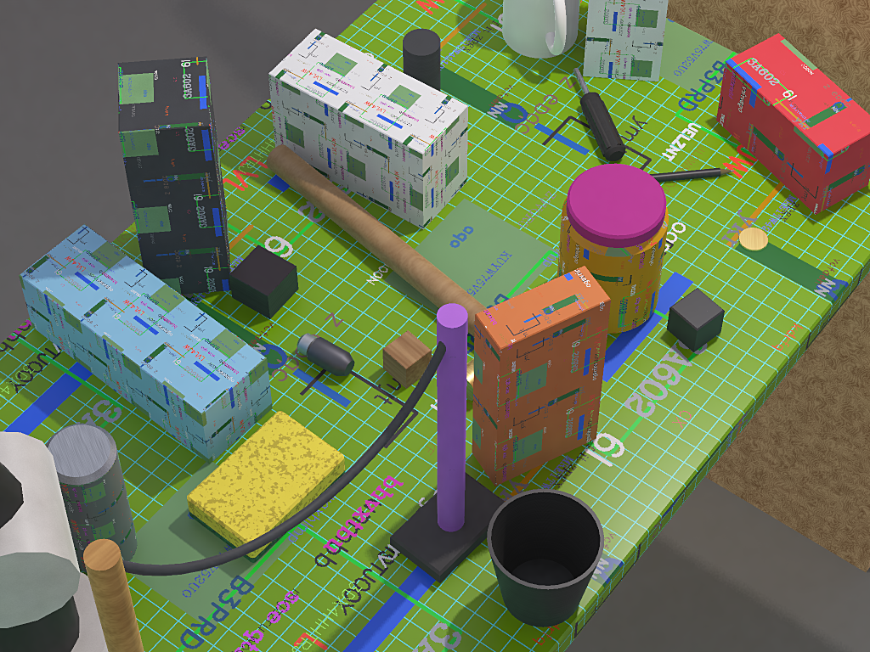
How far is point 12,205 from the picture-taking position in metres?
2.937

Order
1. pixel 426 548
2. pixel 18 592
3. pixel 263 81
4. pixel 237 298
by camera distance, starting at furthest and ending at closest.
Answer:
1. pixel 263 81
2. pixel 237 298
3. pixel 426 548
4. pixel 18 592

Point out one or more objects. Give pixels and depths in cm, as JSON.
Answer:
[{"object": "cylinder", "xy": [422, 57], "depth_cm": 181.4}, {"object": "box", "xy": [370, 127], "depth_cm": 172.2}]

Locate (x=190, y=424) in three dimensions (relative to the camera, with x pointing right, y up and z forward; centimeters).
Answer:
(-18.9, -7.6, 160.8)

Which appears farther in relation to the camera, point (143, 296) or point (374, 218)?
point (374, 218)

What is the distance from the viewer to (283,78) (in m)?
1.754

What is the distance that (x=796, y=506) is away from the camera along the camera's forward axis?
2570 millimetres

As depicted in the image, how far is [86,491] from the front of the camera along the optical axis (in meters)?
1.478

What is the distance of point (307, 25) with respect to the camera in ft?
10.343

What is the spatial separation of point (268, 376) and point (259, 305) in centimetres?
10.3

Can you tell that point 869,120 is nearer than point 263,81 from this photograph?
Yes

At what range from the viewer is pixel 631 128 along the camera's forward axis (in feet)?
6.074

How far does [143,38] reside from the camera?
313.7cm

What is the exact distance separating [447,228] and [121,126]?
0.329m

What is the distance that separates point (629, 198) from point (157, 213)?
0.375 meters

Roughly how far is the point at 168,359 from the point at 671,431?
402mm

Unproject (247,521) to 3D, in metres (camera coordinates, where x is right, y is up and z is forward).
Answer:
(-0.142, -0.149, 1.572)

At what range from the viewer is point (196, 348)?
5.308 feet
